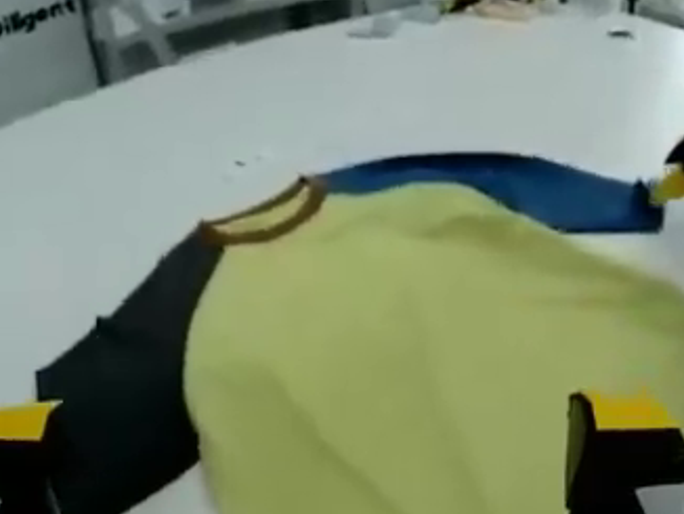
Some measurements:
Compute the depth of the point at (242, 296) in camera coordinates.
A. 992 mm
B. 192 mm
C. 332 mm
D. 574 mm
C
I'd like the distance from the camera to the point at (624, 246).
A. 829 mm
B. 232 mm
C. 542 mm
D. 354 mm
D
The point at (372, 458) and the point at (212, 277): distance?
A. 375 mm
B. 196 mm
B
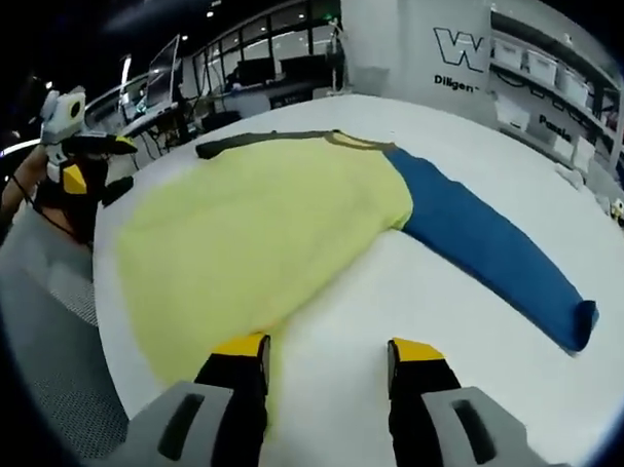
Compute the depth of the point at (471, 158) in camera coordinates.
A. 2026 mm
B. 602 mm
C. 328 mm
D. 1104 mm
C
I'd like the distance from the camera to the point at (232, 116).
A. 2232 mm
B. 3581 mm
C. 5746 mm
A
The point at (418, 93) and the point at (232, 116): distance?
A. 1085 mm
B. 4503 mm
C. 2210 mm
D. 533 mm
C
